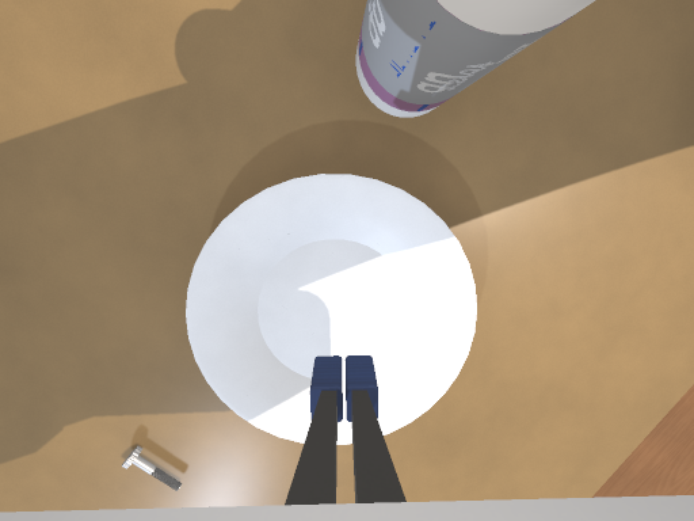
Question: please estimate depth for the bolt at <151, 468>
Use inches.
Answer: Approx. 7.9 in

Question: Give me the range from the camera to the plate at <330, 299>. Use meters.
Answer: Approx. 0.184 m

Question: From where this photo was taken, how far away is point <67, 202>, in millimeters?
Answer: Approx. 169 mm

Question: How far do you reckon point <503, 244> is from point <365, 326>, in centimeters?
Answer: Approx. 9.1 cm

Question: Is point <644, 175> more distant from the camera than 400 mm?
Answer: No

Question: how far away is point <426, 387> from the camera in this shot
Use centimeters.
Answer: Approx. 18.9 cm

